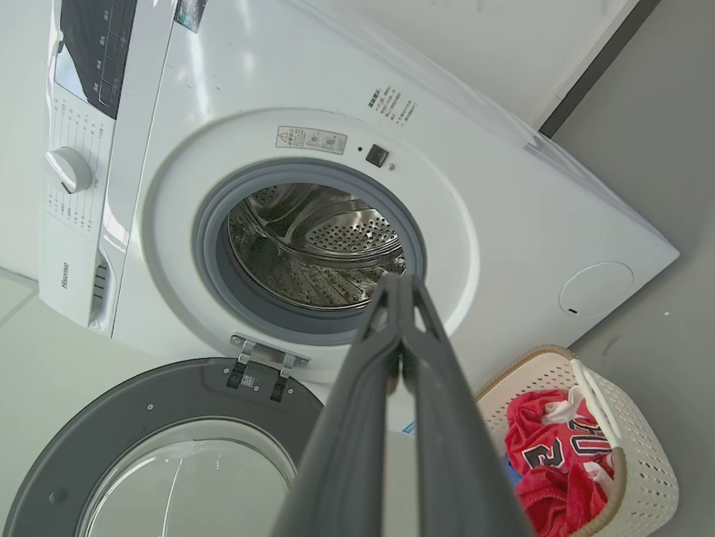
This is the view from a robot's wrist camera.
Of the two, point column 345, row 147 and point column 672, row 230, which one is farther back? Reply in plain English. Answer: Point column 672, row 230 is further away.
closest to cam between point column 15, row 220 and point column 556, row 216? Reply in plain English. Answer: Should be point column 556, row 216.
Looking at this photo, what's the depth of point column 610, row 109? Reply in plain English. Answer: Point column 610, row 109 sits about 77.4 centimetres away.
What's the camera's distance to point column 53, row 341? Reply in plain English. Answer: The depth is 116.5 centimetres.
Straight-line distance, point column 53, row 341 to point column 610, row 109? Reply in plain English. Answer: The distance is about 164.4 centimetres.
